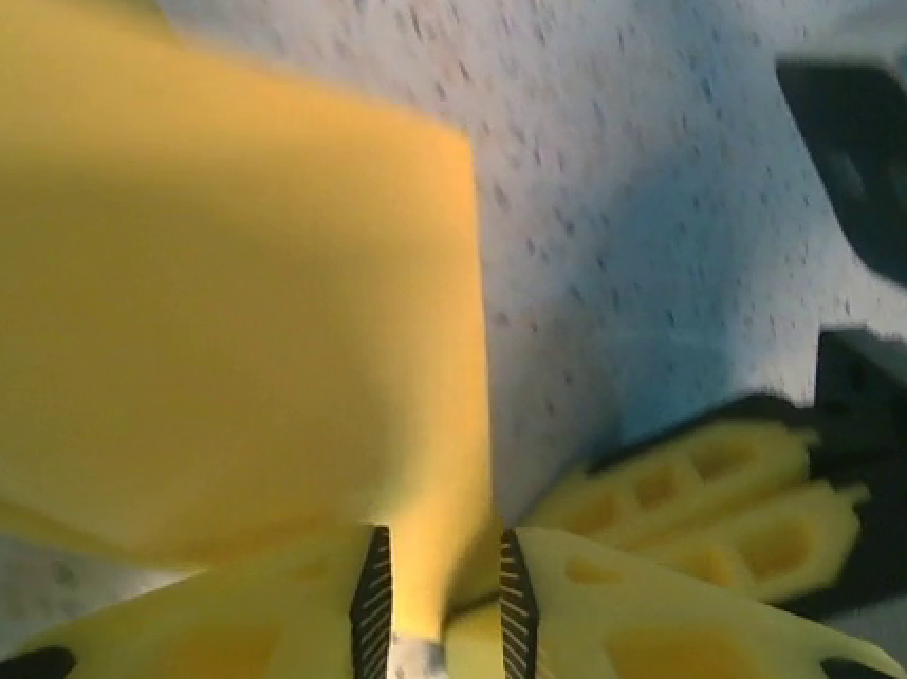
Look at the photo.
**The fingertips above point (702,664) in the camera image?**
yes

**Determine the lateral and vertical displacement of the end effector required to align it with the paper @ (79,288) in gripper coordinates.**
left 40 mm and up 30 mm

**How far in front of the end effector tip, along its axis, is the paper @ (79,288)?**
10 mm

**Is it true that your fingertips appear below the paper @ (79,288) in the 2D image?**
yes

